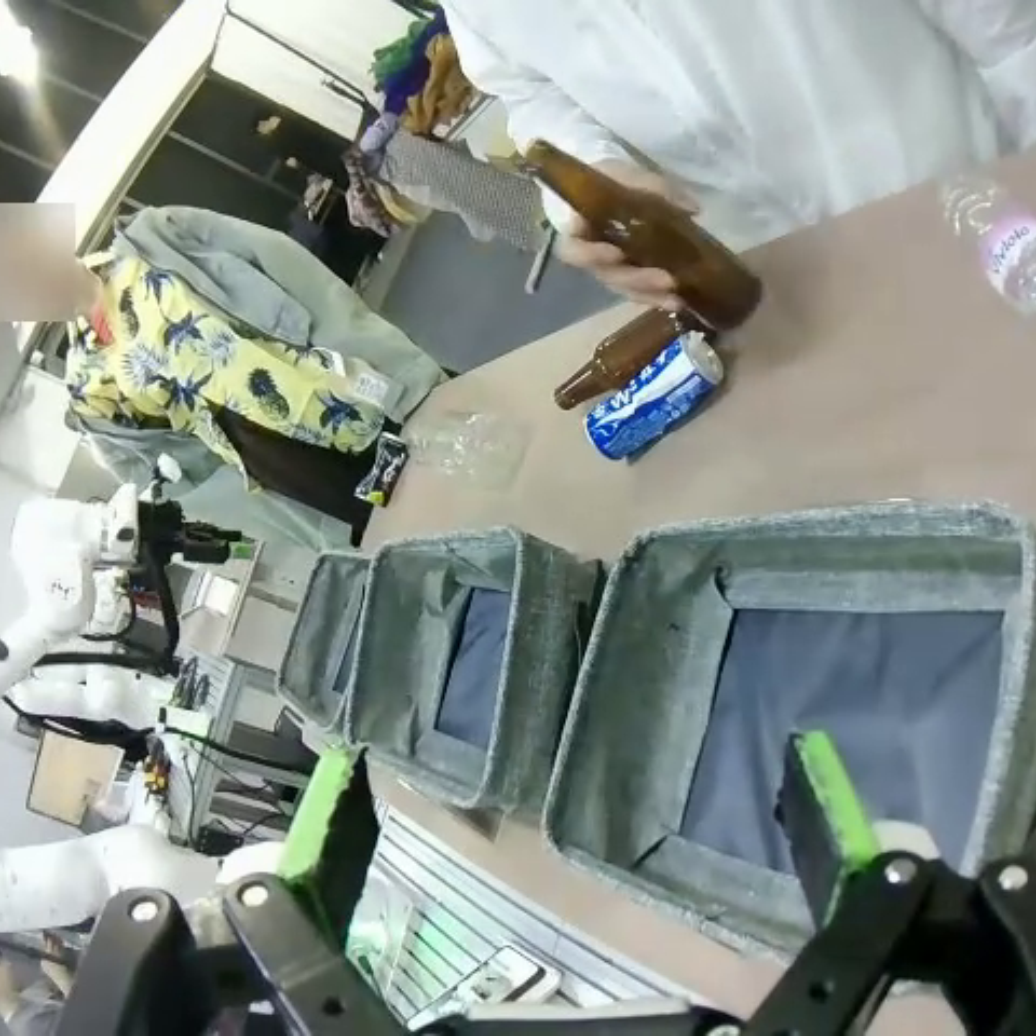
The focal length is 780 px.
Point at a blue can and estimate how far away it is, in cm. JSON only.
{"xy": [683, 376], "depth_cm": 61.2}
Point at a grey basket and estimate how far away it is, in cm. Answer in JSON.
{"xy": [909, 577], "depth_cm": 41.3}
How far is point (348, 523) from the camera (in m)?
1.402
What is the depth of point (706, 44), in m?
0.504
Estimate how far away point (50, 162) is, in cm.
468.7
